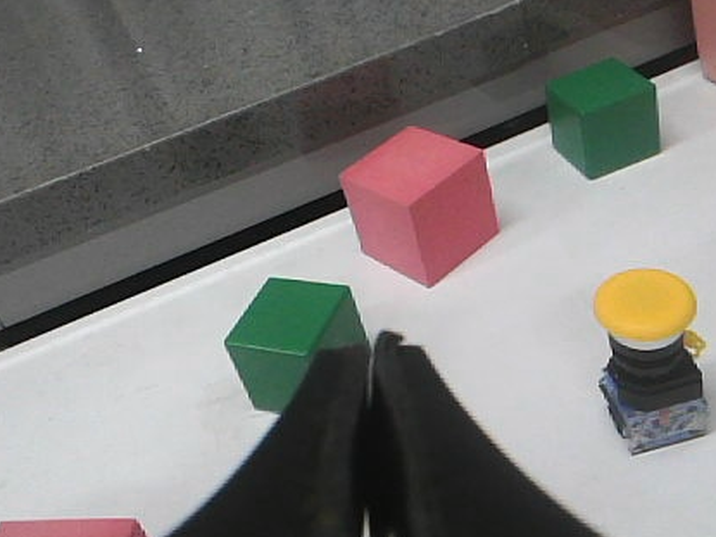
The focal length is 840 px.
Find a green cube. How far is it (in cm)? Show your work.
Location: (294, 318)
Opposite edges: (240, 372), (347, 288)
Size in pixels = √((347 − 240)² + (372 − 288)²) = 136 px
Actual size ≈ 6.7 cm
Depth = focal length × actual size / size in pixels = 840 × 6.7 / 136 = 41.4 cm
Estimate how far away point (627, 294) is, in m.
0.338
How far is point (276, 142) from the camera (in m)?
0.525
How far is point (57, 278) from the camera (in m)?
0.531
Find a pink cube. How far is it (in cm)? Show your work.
Location: (418, 192)
Opposite edges: (383, 143), (463, 260)
Size in pixels = √((463 − 383)² + (260 − 143)²) = 142 px
Actual size ≈ 8.3 cm
Depth = focal length × actual size / size in pixels = 840 × 8.3 / 142 = 49.1 cm
